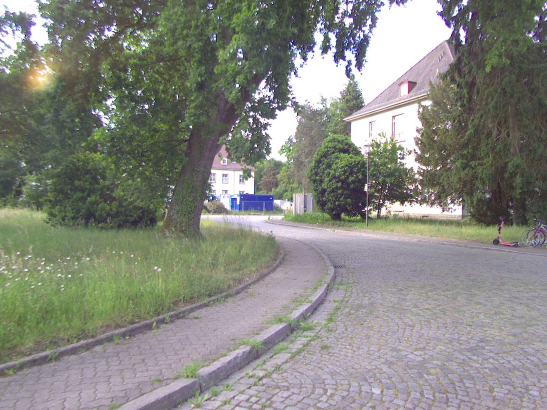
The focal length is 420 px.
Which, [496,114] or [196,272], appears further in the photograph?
[496,114]

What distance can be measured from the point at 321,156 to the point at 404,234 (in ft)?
37.8

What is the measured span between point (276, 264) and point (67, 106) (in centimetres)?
647

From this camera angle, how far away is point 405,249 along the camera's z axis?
15054mm

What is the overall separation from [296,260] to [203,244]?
2522 mm

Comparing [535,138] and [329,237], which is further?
[535,138]

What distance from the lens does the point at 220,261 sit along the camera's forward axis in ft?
28.9

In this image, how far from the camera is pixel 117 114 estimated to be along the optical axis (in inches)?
552

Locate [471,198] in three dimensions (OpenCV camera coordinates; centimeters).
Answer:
(1103, -34, 2381)

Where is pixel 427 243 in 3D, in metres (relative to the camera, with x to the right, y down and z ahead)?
(6.39, 1.54, 17.60)

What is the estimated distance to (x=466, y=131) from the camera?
25.0 m

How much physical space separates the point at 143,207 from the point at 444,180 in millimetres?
17699

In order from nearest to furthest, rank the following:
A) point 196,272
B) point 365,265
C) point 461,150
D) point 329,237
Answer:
1. point 196,272
2. point 365,265
3. point 329,237
4. point 461,150

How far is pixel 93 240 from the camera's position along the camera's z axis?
11446 mm

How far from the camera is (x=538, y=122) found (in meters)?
22.7

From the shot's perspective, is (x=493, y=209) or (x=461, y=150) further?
(x=493, y=209)

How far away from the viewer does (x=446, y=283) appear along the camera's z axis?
8.51m

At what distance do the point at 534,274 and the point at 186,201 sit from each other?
970cm

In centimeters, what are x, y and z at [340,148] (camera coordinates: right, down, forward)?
(514, -419, 3252)

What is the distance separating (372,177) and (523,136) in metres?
9.54

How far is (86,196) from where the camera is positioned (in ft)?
59.8

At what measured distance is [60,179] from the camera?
1921 cm

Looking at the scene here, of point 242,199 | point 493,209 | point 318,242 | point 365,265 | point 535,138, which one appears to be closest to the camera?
point 365,265
